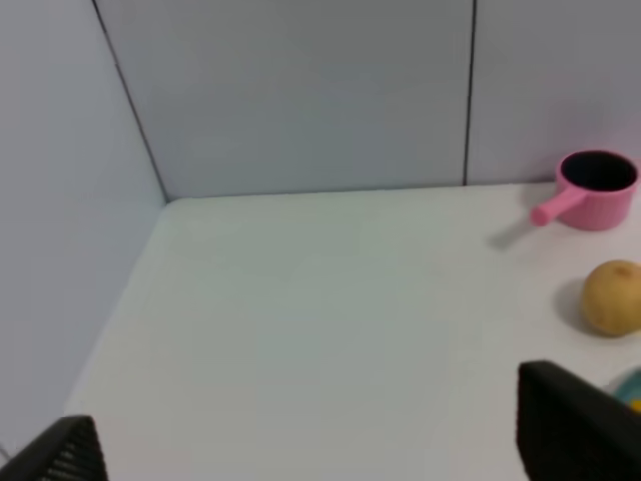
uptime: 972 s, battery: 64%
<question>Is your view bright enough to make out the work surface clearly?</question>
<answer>Yes, the scene is evenly and brightly lit, so the surface is easy to make out.</answer>
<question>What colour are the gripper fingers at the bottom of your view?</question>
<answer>The gripper fingers are black.</answer>
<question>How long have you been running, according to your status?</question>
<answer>I have been running for 972 seconds.</answer>
<question>How far does the saucepan seen at (596, 186) lie from the point of view of this shot?</question>
<answer>Approximately 72.0 centimetres.</answer>
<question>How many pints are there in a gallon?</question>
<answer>There are 8 pints in a gallon.</answer>
<question>The point at (345, 259) and the point at (66, 160): which is further from the camera?</question>
<answer>The point at (345, 259) sits farther back.</answer>
<question>Given 40 centimetres, is the point at (358, 327) nearer the camera than that?</question>
<answer>no</answer>
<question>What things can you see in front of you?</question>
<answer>I can see a small pot with a handle, a rounded potato-like object, part of a blue and yellow item at the edge, a pale work surface with panels around it, and dark gripper fingers.</answer>
<question>Is the point at (481, 264) located more distant from the camera compared to the point at (274, 173)?</question>
<answer>no</answer>
